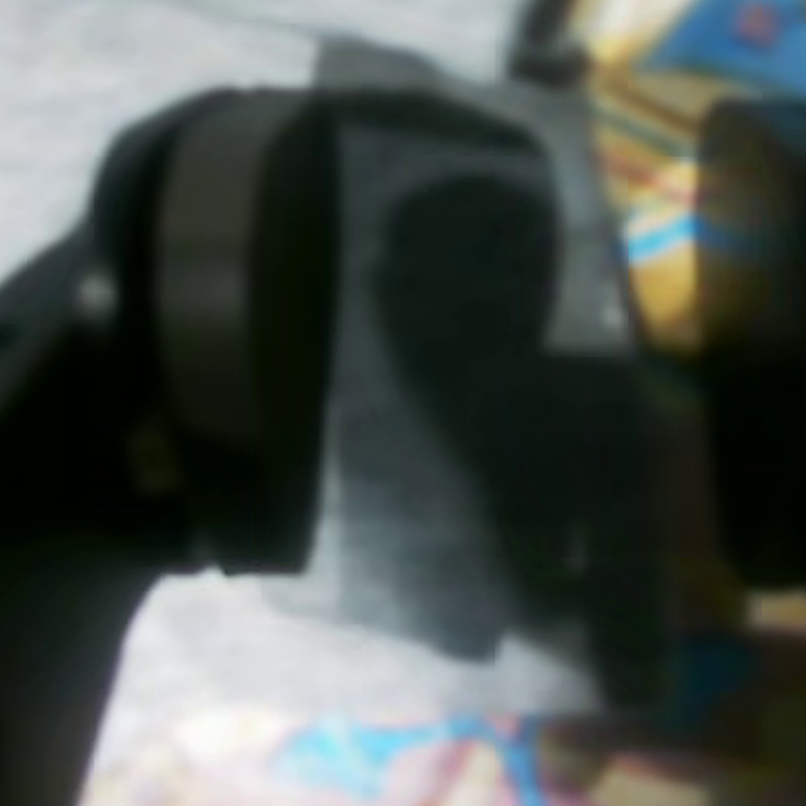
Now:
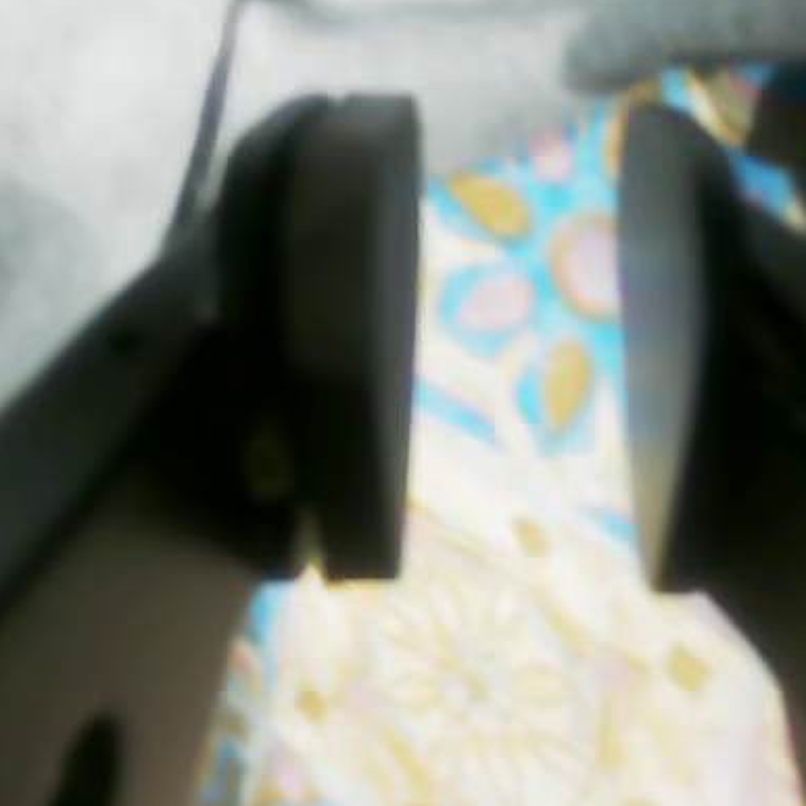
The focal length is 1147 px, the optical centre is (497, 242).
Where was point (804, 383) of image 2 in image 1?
on the gripper
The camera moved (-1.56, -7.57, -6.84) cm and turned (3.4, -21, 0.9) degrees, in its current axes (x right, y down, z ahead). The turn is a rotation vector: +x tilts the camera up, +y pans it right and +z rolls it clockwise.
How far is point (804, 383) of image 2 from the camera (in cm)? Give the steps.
In image 1: it moves with the camera, so can't triangulate
Estimated depth ≈ 8.2 cm
